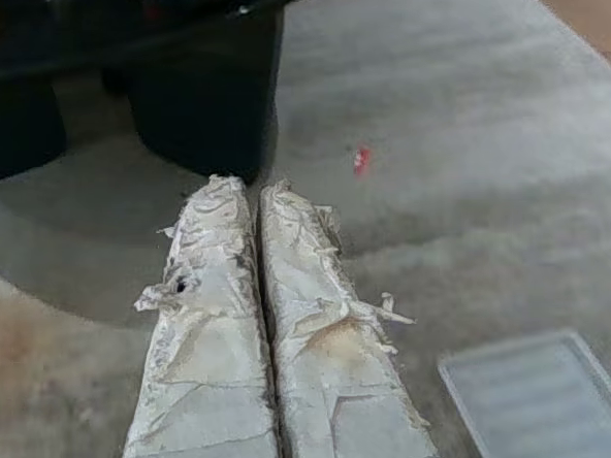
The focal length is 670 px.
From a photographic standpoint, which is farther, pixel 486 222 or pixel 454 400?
pixel 486 222

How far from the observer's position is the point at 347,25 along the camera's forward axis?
1.41 m

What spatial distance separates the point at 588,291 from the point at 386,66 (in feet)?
1.91

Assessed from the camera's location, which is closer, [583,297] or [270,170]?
[583,297]

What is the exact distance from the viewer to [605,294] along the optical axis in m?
0.94

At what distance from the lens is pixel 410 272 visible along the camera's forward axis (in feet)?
3.15

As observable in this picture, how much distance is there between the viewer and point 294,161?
44.24 inches

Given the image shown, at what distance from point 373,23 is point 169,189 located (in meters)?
0.61

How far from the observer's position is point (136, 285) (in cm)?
94.0

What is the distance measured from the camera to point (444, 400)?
829 millimetres

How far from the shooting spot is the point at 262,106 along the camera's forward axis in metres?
0.95

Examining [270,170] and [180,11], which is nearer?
[180,11]

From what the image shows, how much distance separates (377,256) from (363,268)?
3.0 cm

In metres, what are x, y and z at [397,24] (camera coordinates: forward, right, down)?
(1.415, 0.181, -0.417)

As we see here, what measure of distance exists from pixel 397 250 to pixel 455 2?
0.72 meters

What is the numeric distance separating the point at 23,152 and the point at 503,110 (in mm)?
833

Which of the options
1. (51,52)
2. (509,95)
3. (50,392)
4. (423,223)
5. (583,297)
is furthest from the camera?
(509,95)

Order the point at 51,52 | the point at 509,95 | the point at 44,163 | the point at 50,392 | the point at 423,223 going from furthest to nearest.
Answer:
the point at 509,95
the point at 44,163
the point at 423,223
the point at 50,392
the point at 51,52

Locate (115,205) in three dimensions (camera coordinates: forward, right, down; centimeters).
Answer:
(105.5, -31.2, -3.7)

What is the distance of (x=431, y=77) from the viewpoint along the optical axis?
50.50 inches

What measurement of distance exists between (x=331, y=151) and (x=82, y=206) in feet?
1.40

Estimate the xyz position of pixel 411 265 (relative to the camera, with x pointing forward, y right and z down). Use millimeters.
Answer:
(968, 143, 53)

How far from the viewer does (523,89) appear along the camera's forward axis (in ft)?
4.13
